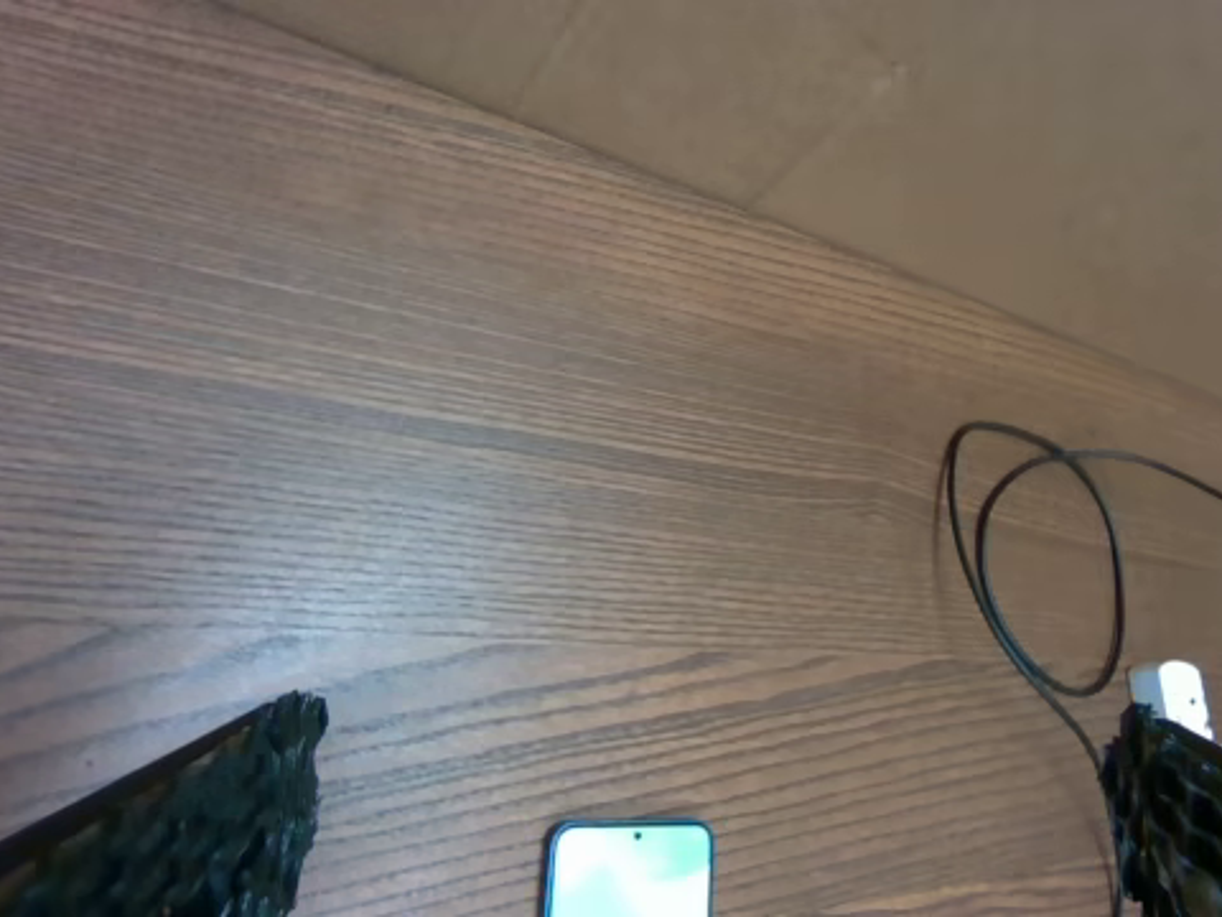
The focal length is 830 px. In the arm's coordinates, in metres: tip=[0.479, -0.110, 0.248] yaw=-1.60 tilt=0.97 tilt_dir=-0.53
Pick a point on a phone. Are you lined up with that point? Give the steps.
Phone: at (630, 867)
Going straight down, the gripper lands at: (310, 754)
Offset right in the picture ≈ 0.125 m
Offset up in the picture ≈ -0.042 m
Picture right, in the arm's axes = (cos(yaw), sin(yaw)) = (cos(-1.60), sin(-1.60)) = (-0.029, -1.000)
Picture up, in the arm's axes = (-sin(yaw), cos(yaw)) = (1.000, -0.029)
Move = offset right × picture right + offset up × picture up = 0.125 × (-0.029, -1.000) + (-0.042) × (1.000, -0.029) = (-0.046, -0.124) m
Goal = tip + move = (0.479, -0.110) + (-0.046, -0.124) = (0.433, -0.234) m
Length of the move = √((-0.046)² + (-0.124)²) = 0.132 m
Lined up (within 0.02 m)? 0.132 ≥ 0.02, so no
